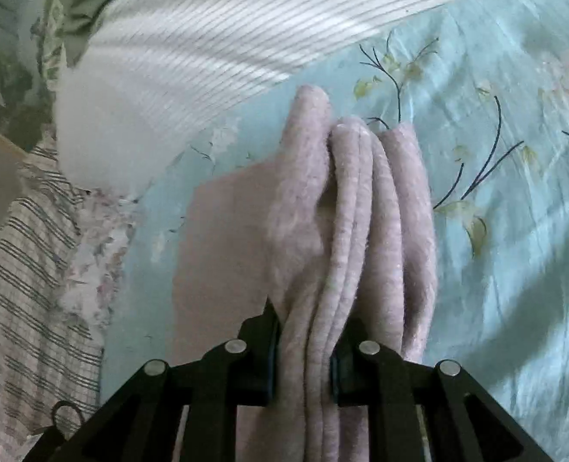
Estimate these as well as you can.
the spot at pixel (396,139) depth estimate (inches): 4.7
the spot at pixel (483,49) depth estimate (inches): 4.7
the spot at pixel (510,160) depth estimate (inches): 3.6
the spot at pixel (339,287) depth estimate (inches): 3.6
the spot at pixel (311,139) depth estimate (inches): 4.6
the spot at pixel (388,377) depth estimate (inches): 2.6
